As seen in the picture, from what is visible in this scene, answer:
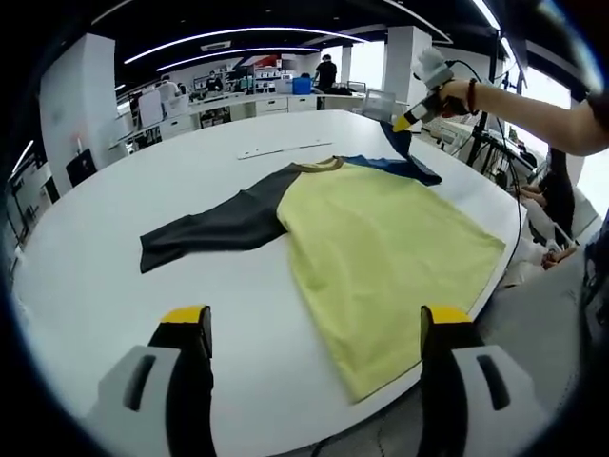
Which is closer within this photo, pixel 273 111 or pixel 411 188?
pixel 411 188

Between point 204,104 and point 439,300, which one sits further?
point 204,104

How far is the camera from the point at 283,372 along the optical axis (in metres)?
0.146

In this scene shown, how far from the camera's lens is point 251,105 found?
6.970ft

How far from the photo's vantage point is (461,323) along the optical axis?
0.230 feet

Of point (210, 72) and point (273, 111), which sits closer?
point (273, 111)

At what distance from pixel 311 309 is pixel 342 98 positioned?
11.212ft

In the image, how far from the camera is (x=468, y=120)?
82.34 inches

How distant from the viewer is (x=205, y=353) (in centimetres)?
7.1

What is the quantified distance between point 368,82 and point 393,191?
5.769m

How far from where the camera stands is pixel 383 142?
0.643m

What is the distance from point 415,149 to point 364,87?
4487mm

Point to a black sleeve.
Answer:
[209, 228]

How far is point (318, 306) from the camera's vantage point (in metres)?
0.201

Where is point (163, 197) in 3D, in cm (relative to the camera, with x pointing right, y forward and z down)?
(-34.0, 35.9, -5.9)

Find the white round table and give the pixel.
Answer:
(115, 219)

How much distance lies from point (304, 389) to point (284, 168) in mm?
408

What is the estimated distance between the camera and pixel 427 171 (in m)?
0.444

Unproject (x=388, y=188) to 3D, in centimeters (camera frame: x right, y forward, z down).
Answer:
(15.3, 38.4, -7.1)
